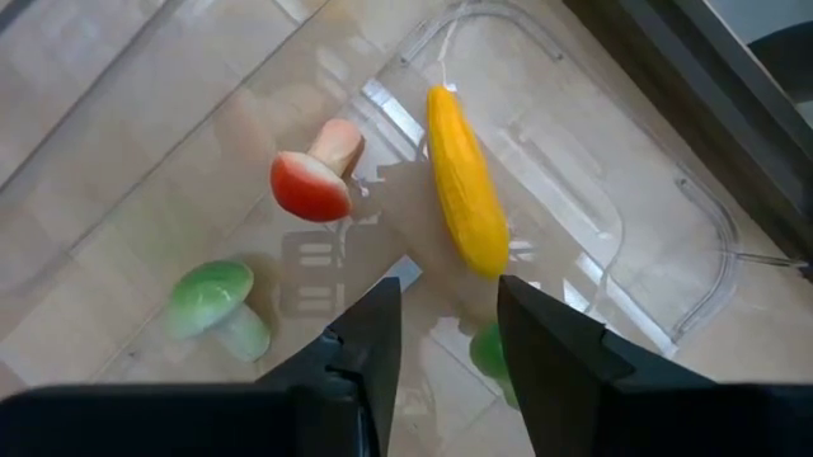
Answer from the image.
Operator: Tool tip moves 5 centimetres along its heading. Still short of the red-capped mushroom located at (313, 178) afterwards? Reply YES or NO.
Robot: NO.
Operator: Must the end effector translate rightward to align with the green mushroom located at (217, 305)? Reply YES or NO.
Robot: NO.
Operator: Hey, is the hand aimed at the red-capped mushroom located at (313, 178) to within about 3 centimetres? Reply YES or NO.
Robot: NO.
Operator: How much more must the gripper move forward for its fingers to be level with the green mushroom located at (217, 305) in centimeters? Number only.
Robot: 1.2
